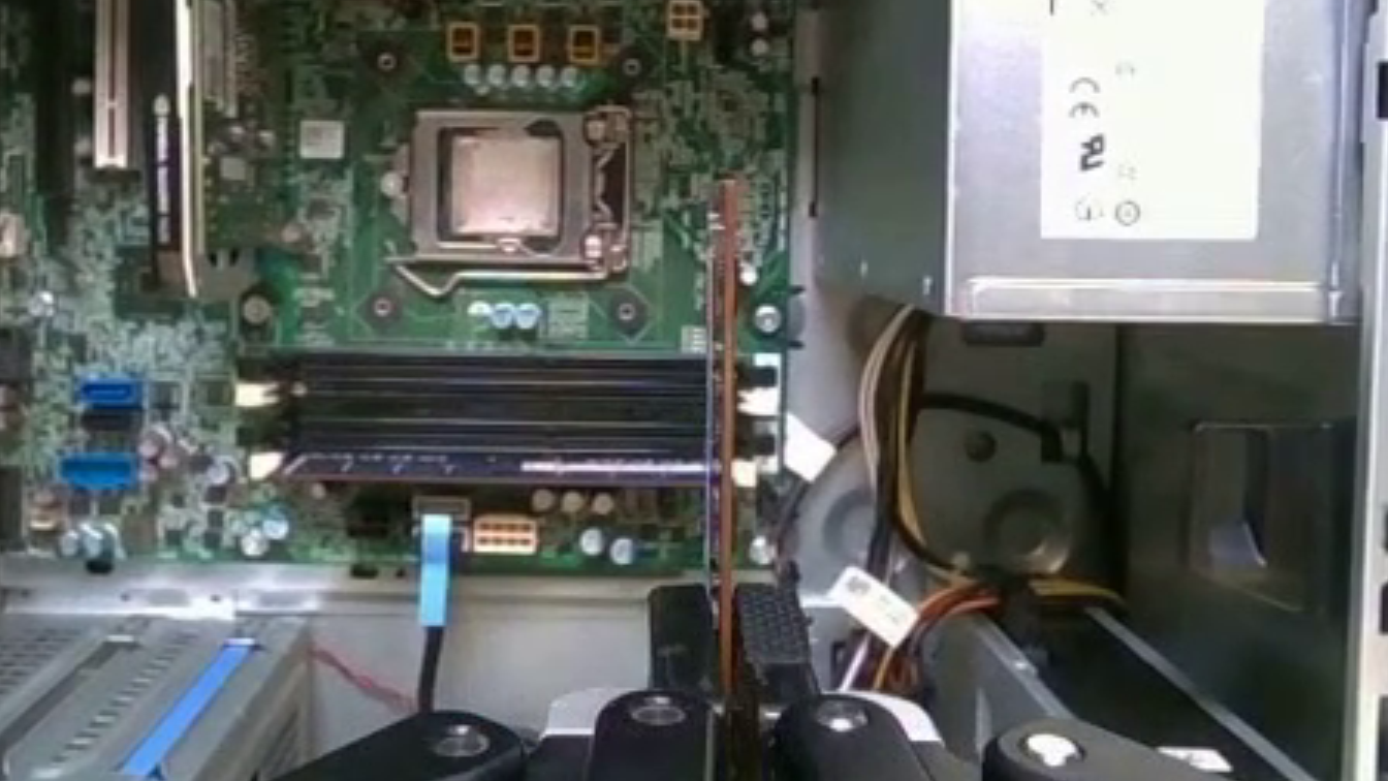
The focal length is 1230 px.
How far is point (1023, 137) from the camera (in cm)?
23.5
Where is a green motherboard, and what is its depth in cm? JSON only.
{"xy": [484, 57], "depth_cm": 37.5}
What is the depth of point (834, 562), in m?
0.394
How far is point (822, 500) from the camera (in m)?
0.392
